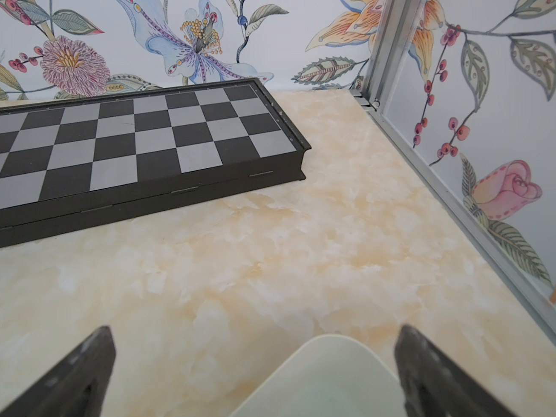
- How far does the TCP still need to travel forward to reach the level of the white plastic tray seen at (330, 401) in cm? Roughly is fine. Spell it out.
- Three centimetres.
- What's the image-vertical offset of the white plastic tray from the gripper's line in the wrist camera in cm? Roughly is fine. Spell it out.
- Nine centimetres down.
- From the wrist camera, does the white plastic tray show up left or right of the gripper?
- Right.
